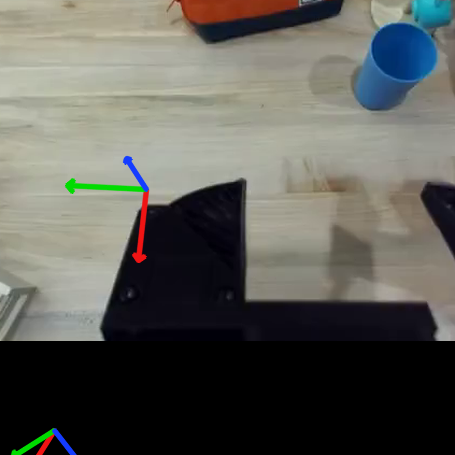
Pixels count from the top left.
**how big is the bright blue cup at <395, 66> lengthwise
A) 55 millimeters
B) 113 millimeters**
B

